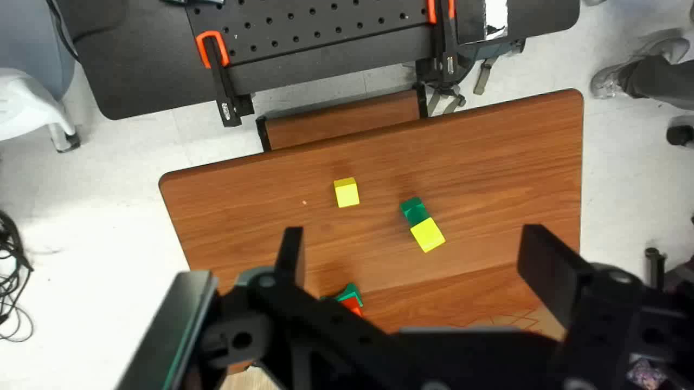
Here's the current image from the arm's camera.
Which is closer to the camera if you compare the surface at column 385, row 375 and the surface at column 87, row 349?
the surface at column 385, row 375
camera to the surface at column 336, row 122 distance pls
around 108.2cm
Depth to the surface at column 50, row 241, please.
around 138.5cm
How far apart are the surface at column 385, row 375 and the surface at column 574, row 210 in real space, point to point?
around 63.3cm
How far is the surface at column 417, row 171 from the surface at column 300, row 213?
around 17.8cm
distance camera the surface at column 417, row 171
around 56.7cm
